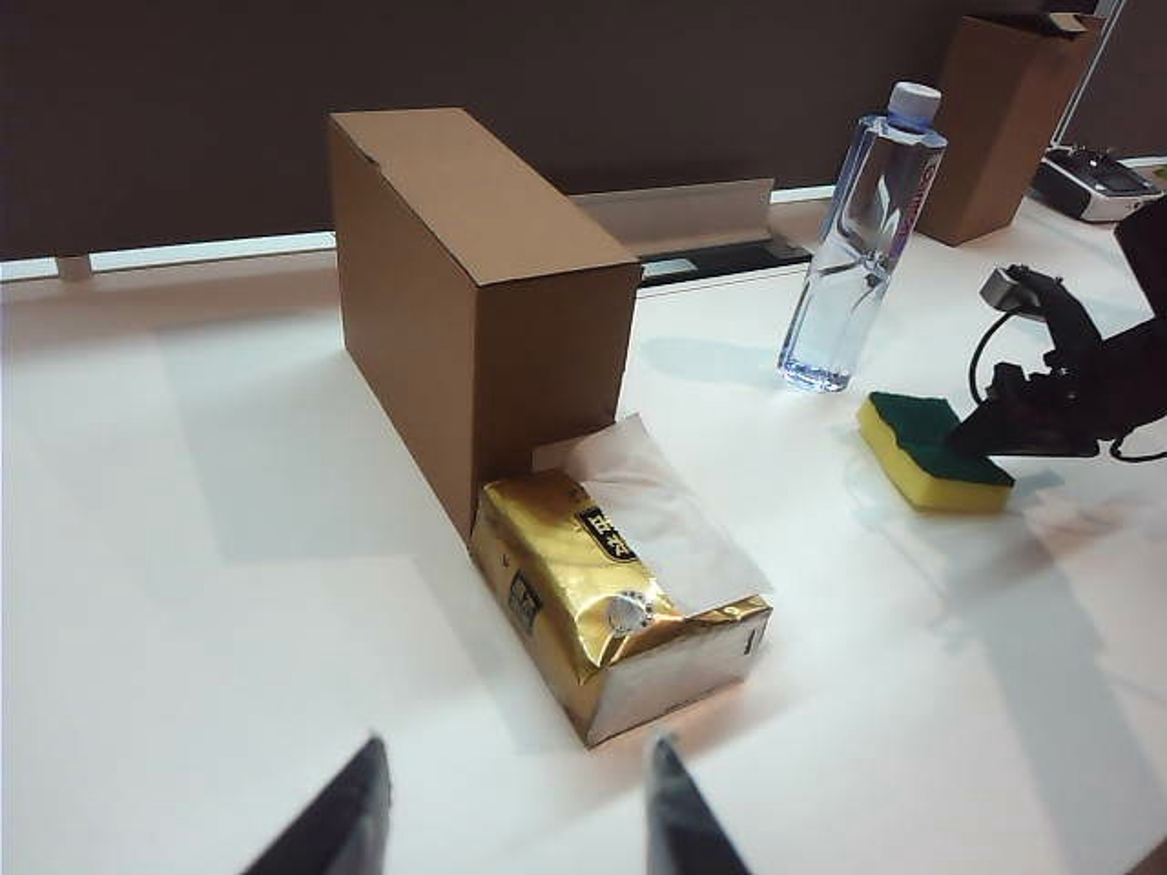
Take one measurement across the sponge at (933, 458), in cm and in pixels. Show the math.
True span ≈ 11.3 cm
Opposite edges: (877, 393), (979, 512)
Span in the image = √((979 - 877)² + (512 - 393)²) = 157 px
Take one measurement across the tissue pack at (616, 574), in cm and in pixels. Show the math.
True span ≈ 13.8 cm
Opposite edges: (555, 470), (691, 701)
Span in the image = √((691 - 555)² + (701 - 470)²) = 268 px
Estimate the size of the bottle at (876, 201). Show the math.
True span ≈ 23.5 cm
Opposite edges: (806, 389), (920, 86)
Span in the image = √((920 - 806)² + (389 - 86)²) = 324 px
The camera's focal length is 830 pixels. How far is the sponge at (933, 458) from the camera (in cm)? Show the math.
Depth = focal length × true span / span in the image = 830 × 11.3 / 157 = 59.7 cm
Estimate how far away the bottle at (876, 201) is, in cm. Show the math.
Depth = focal length × true span / span in the image = 830 × 23.5 / 324 = 60.2 cm
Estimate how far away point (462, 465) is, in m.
0.453
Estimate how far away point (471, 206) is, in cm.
43.9
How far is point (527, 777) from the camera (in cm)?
37.3
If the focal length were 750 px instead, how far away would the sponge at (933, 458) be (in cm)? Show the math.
Depth = focal length × true span / span in the image = 750 × 11.3 / 157 = 54.0 cm
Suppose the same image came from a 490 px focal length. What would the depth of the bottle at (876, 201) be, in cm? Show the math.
Depth = focal length × true span / span in the image = 490 × 23.5 / 324 = 35.5 cm
